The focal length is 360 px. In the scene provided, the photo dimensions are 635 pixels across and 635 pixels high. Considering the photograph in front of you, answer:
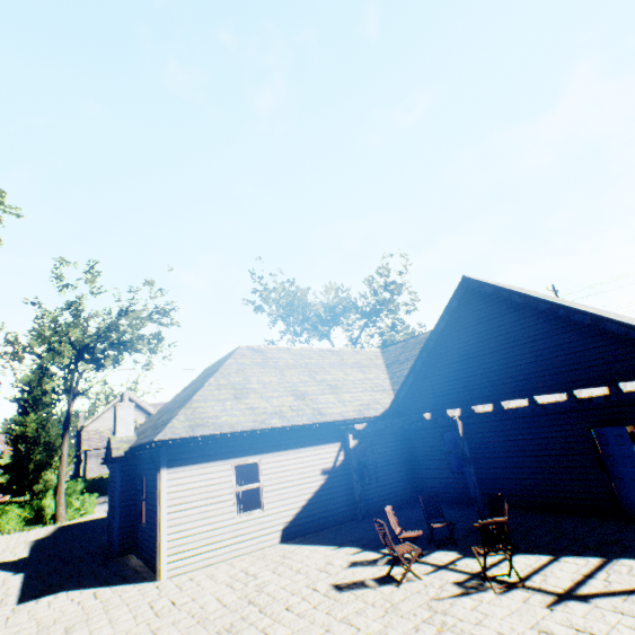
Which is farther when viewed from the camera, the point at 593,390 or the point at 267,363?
the point at 267,363

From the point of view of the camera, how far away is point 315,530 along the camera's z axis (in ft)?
39.9

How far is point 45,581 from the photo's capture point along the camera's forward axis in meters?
10.4

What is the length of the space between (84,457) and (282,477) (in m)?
47.2

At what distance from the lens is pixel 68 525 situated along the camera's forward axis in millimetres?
20465

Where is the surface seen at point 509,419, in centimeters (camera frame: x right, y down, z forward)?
(638, 342, 1244)

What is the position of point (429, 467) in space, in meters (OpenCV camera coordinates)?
(4.43, 6.04, 14.79)

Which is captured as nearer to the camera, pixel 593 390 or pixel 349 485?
pixel 593 390

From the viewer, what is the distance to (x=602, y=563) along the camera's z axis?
727 cm

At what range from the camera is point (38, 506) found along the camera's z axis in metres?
22.4

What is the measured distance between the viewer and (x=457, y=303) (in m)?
13.8

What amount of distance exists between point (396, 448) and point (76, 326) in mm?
20945

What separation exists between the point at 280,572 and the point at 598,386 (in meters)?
9.92

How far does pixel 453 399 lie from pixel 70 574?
1393 centimetres

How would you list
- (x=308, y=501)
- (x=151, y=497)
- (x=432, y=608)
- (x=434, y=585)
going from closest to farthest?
(x=432, y=608) < (x=434, y=585) < (x=151, y=497) < (x=308, y=501)

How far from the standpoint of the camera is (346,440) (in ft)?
46.1

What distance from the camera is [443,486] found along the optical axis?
560 inches

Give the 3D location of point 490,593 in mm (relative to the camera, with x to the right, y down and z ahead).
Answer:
(3019, 4876, 6590)

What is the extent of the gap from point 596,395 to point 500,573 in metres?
4.14

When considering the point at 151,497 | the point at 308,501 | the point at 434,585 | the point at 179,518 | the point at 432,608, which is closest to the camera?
the point at 432,608

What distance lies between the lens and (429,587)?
7.13 meters

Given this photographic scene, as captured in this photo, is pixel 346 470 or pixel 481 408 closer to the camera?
pixel 481 408

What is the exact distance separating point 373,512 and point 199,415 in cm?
752
